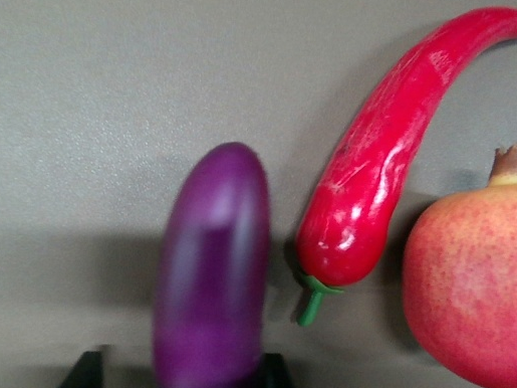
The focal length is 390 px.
Operator: Tell me the distance from the viewpoint to the purple eggplant at pixel (211, 280). In centimetres, please.
Robot: 12.7
Operator: What's the vertical misalignment between the gripper heading and the purple eggplant at pixel (211, 280), seen in the wrist cam, in centimetres? Positive means down.
Robot: -4.6
Operator: how much do we shift the wrist sideways to center the fingers on the purple eggplant at pixel (211, 280)
In centimetres, please. Use signs: + is right.
Robot: 1.2
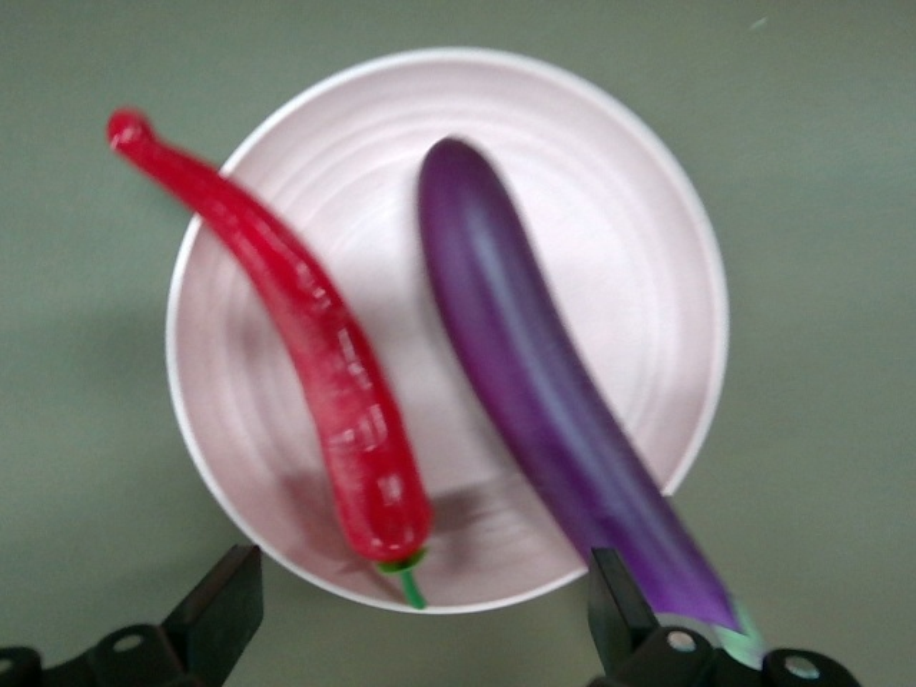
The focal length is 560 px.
Operator: Tell me the distance from the viewpoint to the purple eggplant at pixel (536, 390). In centimetres, please.
Robot: 17.5
Operator: What's the vertical misalignment between the gripper heading and the purple eggplant at pixel (536, 390), seen in the wrist cam, in centimetres? Positive means down.
Robot: -4.8
Operator: how much do we shift the wrist sideways to center the fingers on the round matte pale pink plate at pixel (611, 211)
In centimetres, please. Use signs: + is right.
Robot: 6.7
